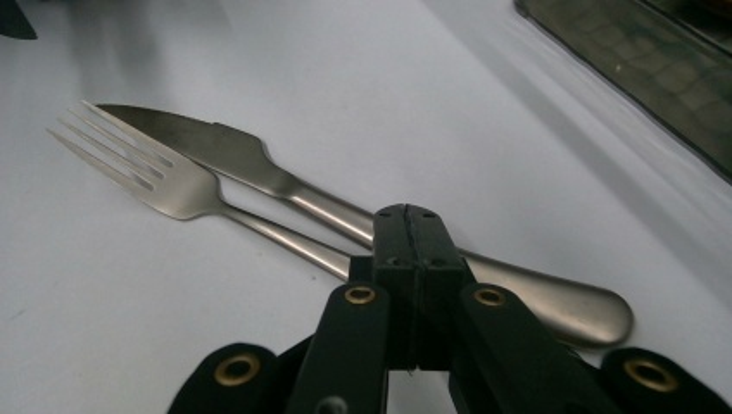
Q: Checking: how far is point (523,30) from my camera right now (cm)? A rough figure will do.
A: 16 cm
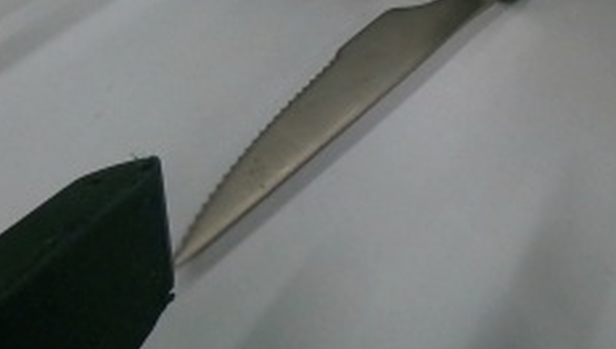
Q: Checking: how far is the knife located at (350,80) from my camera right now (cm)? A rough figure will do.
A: 16 cm
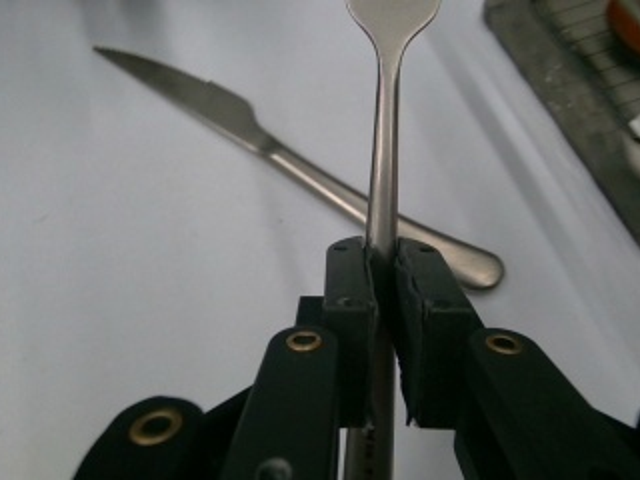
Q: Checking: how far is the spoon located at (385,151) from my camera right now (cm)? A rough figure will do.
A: 10 cm
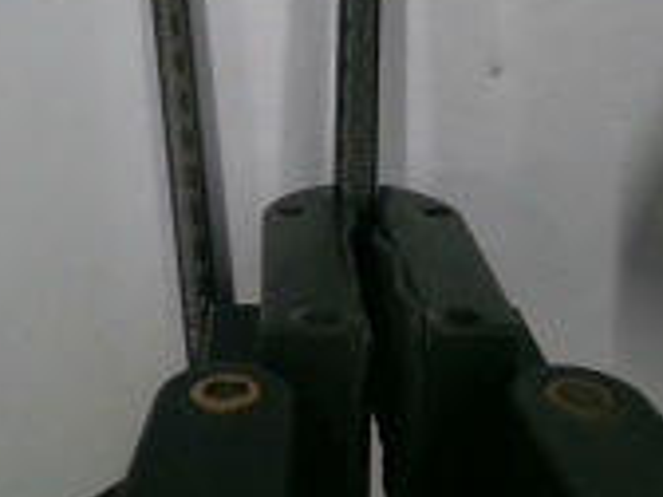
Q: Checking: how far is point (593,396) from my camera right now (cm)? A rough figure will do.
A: 7 cm
